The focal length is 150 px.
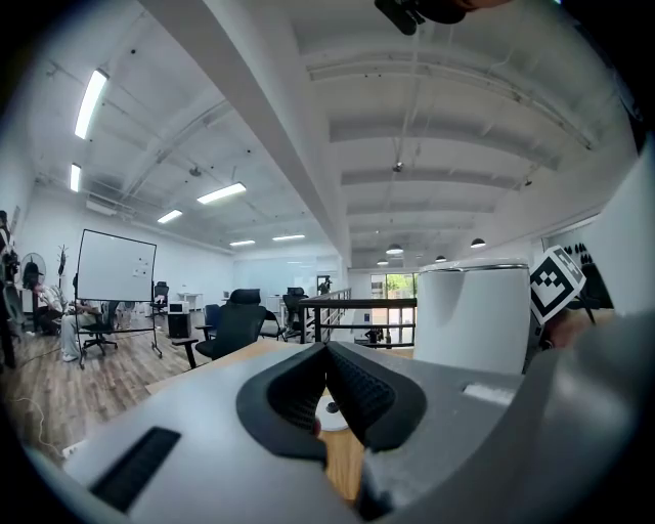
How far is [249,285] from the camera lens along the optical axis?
5.975 m

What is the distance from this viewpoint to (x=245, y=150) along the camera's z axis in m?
2.497

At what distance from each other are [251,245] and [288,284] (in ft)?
7.706

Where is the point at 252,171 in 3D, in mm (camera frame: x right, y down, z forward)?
(-1771, -2178, 3140)

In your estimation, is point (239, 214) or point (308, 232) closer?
point (239, 214)

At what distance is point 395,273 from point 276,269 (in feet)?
16.747

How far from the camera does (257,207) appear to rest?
4.773 meters

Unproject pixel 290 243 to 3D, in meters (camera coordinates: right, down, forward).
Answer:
(-1.543, -0.837, 6.327)

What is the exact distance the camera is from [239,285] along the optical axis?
597.1 cm

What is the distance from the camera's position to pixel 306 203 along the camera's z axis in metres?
1.896

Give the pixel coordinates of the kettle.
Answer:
(471, 313)

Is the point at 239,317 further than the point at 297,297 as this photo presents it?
No

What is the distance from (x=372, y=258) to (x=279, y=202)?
461.5cm

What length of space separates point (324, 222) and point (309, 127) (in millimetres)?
1453

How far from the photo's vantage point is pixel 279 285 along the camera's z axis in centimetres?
602.6

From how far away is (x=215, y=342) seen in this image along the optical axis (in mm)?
1180

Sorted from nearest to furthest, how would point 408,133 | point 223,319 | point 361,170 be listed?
point 223,319 < point 408,133 < point 361,170

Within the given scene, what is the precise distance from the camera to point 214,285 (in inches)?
229.67
